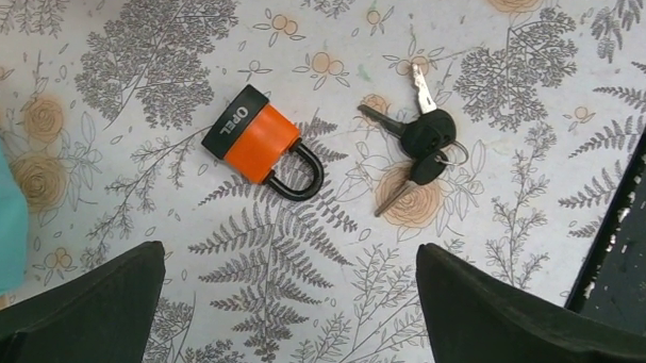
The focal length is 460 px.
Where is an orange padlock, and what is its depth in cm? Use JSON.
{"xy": [252, 135], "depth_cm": 26.6}
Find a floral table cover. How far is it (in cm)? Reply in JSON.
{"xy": [537, 18], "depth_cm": 27.9}
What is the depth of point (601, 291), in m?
0.275
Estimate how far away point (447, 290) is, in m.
0.119
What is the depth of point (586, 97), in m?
0.277
